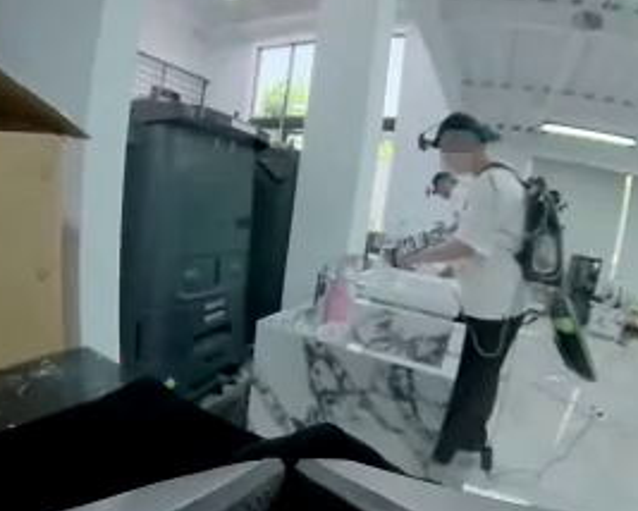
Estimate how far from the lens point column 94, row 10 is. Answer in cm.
roughly 56.6cm
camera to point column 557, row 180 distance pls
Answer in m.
roughly 4.693m
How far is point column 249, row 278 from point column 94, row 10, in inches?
roughly 40.9in
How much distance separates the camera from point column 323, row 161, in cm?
roughly 130.4cm
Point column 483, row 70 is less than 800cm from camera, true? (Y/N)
Y
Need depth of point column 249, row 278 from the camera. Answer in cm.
roughly 141.2cm
